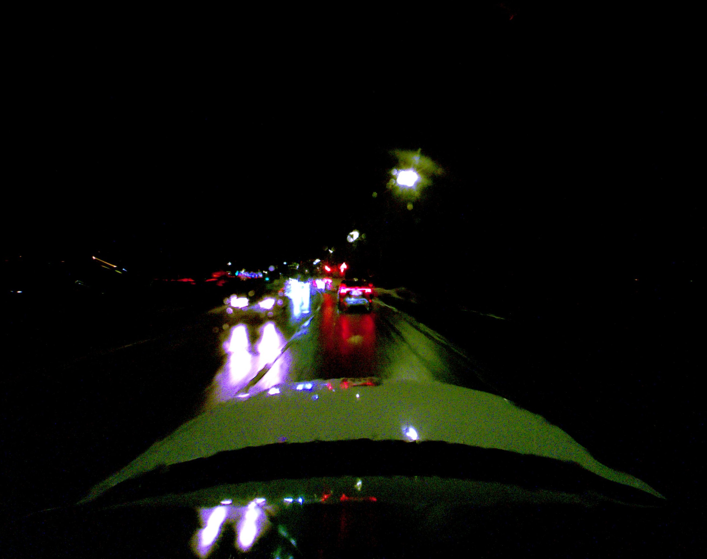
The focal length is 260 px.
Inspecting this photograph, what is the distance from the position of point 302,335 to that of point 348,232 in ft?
106

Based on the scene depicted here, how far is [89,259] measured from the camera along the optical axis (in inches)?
496

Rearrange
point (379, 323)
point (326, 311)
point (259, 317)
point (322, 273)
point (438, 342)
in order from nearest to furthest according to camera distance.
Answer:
point (438, 342)
point (379, 323)
point (259, 317)
point (326, 311)
point (322, 273)

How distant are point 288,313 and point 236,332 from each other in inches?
167

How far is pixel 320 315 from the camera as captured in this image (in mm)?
11098

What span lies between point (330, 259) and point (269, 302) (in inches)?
1904

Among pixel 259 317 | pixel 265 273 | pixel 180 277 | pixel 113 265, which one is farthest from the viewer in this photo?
pixel 265 273

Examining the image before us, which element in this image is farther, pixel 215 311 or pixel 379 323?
pixel 215 311

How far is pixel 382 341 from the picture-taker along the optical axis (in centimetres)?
658

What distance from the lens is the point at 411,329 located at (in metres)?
7.90

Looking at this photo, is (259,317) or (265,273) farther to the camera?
(265,273)

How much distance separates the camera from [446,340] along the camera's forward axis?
639 centimetres

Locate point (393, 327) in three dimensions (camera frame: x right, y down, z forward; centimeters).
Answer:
(111, 154, 834)

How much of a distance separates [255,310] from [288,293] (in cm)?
209

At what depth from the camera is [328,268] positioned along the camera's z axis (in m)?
32.4

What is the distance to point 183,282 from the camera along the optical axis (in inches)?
758

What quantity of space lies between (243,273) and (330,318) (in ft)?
112

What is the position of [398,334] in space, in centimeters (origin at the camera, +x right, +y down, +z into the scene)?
(111, 153, 727)

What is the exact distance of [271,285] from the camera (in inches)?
515

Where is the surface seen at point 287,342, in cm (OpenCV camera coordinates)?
(-176, 158, 660)

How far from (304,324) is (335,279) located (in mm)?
23533

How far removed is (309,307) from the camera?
49.6 feet
